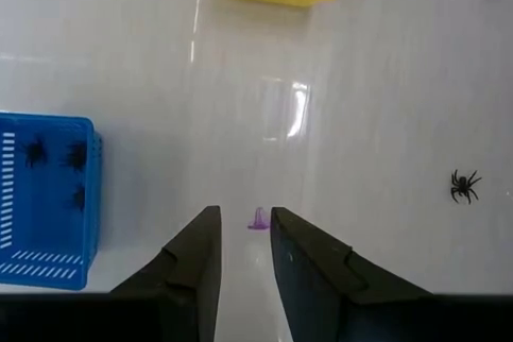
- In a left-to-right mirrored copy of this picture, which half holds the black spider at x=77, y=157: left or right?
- Right.
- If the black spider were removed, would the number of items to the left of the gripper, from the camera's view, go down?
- Yes.
